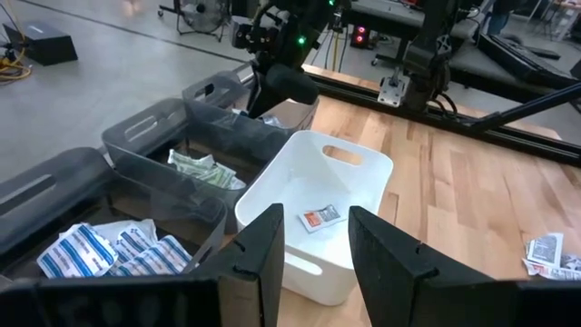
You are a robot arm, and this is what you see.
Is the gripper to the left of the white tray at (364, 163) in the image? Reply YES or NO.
YES
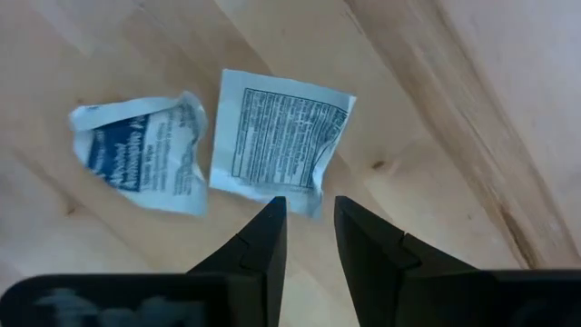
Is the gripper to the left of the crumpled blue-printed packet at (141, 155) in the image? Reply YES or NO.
NO
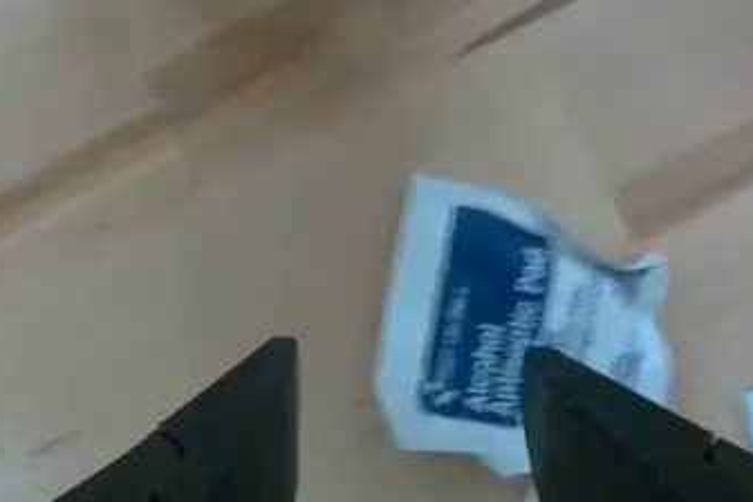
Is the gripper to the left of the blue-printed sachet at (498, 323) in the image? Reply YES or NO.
YES
